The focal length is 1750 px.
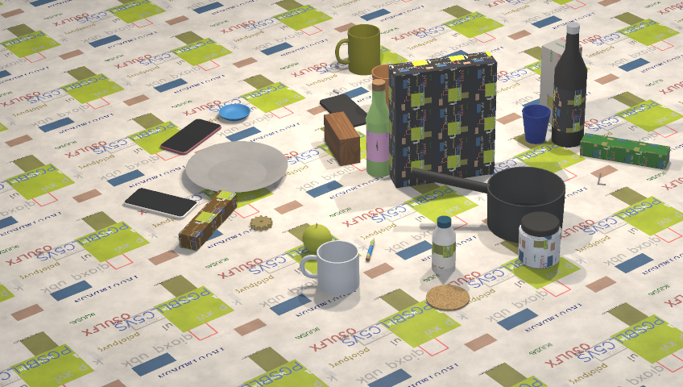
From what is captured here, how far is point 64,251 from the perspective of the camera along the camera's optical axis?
3795 millimetres

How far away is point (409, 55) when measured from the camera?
4.569 m

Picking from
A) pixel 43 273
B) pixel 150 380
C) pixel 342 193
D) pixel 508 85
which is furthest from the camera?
pixel 508 85

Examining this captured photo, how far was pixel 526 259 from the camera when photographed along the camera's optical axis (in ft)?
12.109

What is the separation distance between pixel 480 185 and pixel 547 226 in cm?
21.6

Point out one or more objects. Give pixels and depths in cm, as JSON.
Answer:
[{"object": "jar", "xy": [540, 240], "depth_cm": 365.3}, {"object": "block", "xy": [341, 139], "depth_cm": 405.1}]

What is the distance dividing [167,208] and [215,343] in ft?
1.722

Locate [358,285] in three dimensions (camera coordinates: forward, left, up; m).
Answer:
(3.648, -0.034, -0.192)

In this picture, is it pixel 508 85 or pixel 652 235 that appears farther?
pixel 508 85

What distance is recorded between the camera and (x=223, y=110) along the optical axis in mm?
4306

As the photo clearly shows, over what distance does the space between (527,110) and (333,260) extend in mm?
741

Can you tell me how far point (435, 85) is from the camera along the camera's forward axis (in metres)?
3.881

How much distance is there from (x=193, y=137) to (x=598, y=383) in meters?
1.294

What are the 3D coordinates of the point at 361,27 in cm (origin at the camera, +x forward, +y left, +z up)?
(449.4, -5.1, 42.4)

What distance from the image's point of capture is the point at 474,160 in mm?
4007

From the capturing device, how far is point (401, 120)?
3.905 meters

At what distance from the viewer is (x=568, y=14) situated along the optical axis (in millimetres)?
4762

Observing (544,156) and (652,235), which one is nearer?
(652,235)
